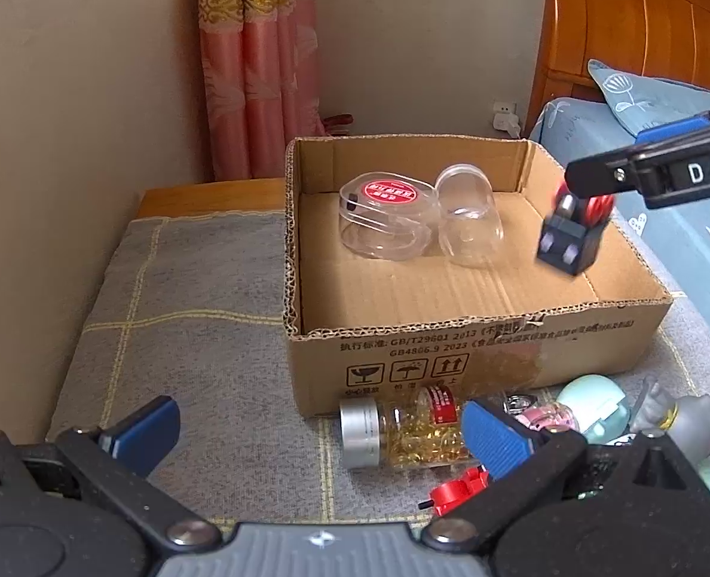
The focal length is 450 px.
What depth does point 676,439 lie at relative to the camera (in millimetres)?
210

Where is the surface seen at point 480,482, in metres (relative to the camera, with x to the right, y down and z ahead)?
(0.068, 0.102, 0.214)

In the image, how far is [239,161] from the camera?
28.58 inches

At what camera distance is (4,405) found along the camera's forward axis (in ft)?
0.666

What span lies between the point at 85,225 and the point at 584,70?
4.473 ft

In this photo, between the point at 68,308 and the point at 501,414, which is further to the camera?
the point at 68,308

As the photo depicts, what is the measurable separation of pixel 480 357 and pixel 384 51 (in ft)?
4.104

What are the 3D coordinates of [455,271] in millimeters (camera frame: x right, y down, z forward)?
(79, -14, 346)

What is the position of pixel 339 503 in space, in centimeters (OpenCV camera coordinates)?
(-0.7, 11.9, 22.7)

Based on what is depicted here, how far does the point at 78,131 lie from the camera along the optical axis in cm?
31.0

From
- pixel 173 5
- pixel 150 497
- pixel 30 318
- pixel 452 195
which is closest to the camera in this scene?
pixel 150 497

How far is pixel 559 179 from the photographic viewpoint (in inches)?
15.00

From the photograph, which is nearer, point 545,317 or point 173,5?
point 545,317

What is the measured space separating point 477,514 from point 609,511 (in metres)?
0.023

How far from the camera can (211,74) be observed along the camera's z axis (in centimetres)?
63.1

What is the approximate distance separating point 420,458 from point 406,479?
2.4 cm

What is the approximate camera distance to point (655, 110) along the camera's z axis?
98.2 centimetres

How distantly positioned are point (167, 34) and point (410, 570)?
0.659 meters

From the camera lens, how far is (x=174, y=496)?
0.718 ft

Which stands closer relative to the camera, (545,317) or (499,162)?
(545,317)

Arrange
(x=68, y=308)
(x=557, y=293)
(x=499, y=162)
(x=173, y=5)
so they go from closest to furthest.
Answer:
(x=68, y=308) → (x=557, y=293) → (x=499, y=162) → (x=173, y=5)

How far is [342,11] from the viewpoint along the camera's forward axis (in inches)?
44.66

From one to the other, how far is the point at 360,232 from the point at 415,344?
5.56 inches
